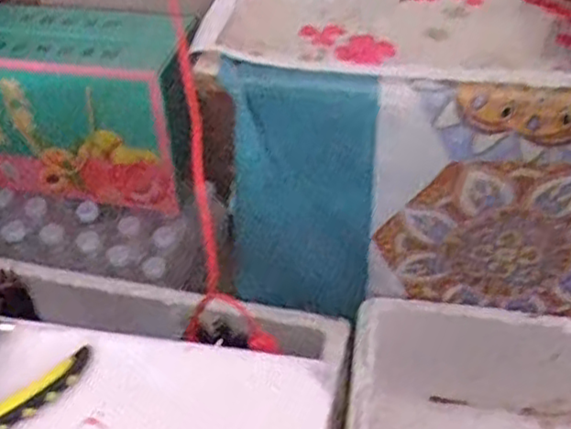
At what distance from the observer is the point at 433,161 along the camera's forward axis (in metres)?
0.734

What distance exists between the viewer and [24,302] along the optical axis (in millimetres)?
935

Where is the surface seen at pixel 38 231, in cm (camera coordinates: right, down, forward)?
(-34.8, 2.4, 96.7)

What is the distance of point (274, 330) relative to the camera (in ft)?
2.793

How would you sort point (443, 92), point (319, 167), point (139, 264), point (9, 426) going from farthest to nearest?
point (139, 264) → point (319, 167) → point (443, 92) → point (9, 426)

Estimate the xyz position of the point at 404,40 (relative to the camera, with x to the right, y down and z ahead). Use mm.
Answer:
(141, -206, 827)

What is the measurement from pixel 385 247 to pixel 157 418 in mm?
452

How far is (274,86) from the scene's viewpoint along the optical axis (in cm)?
69.4

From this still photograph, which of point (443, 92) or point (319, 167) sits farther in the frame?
point (319, 167)

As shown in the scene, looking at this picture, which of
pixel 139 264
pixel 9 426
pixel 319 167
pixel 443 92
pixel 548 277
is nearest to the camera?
pixel 9 426

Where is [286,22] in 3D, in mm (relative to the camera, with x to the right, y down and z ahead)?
(1, -229, 824)

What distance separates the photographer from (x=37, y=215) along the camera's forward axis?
1021mm

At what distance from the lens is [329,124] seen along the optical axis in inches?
27.82

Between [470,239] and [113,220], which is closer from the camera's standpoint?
[470,239]

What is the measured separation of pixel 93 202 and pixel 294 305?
335 millimetres

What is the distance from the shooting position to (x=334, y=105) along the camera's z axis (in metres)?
0.689

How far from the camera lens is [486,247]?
0.819 metres

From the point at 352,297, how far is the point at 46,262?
41.9 cm

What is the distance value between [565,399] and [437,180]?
0.399 m

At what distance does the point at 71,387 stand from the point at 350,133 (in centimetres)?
38.1

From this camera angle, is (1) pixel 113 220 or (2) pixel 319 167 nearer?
(2) pixel 319 167

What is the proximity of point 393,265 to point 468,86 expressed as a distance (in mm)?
262

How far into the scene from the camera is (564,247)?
2.647ft
